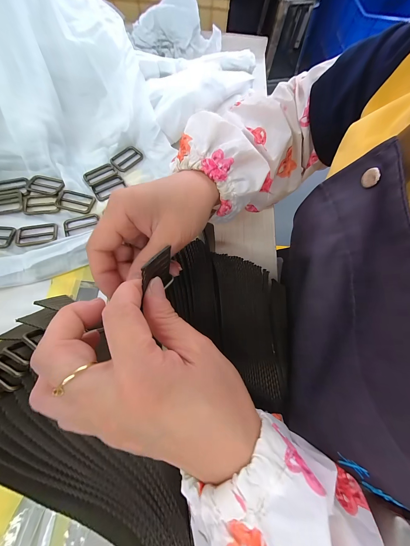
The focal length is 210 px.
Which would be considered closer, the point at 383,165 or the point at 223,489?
the point at 223,489

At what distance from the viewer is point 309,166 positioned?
0.822ft

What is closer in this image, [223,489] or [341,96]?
[223,489]

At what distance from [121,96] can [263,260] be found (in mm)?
296

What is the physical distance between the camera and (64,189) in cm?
27.7

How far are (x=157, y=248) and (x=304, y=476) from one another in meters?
0.14

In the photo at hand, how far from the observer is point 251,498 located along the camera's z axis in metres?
0.09

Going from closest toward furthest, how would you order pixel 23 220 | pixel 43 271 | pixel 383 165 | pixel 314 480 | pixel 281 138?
pixel 314 480 < pixel 383 165 < pixel 281 138 < pixel 43 271 < pixel 23 220

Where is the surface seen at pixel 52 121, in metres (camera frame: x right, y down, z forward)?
(-0.199, -0.198, 0.272)

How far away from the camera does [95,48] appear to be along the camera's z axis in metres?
0.28

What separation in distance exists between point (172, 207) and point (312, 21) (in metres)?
2.41

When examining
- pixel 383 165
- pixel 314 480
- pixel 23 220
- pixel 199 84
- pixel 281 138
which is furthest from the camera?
pixel 199 84

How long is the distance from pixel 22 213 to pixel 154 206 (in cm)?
23.4

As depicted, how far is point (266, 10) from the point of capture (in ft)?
5.14

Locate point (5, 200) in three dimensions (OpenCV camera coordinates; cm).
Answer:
(-25.5, -9.3, 26.6)

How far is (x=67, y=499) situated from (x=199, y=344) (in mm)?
165

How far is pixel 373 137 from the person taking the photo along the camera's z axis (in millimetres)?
156

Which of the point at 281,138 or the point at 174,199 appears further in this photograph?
the point at 281,138

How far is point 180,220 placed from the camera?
0.15 metres

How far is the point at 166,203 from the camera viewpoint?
143 millimetres

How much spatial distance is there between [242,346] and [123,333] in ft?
0.46

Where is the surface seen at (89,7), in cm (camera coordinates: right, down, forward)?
(-16.3, -37.4, 29.4)

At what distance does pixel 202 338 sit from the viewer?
0.402 feet
